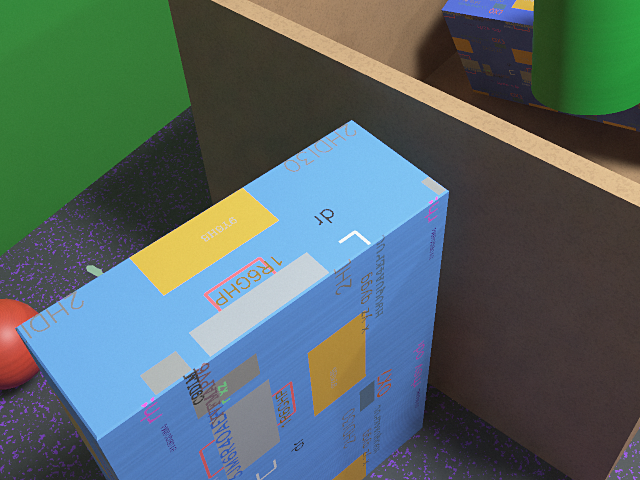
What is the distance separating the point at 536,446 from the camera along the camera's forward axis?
1.526ft

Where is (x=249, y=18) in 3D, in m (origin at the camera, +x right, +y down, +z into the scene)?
(-0.034, -0.108, 0.391)

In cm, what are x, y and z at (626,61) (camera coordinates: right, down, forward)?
(17.7, -10.3, 46.1)

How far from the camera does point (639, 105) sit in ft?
1.845

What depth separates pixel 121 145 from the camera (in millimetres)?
893

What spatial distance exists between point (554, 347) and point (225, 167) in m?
0.230

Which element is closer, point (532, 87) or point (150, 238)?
point (532, 87)

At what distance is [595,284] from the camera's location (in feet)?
1.131

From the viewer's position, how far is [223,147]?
49.1 cm

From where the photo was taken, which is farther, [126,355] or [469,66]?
[469,66]

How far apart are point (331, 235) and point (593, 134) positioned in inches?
15.71

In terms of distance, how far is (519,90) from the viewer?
2.075ft

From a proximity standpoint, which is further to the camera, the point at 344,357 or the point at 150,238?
the point at 150,238

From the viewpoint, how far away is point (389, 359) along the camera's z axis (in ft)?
1.271

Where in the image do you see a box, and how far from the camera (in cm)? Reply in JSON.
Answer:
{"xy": [261, 327], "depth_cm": 28.9}

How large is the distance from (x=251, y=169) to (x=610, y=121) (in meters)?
0.286

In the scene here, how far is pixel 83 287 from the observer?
301 millimetres

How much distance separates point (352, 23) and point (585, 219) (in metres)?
0.289
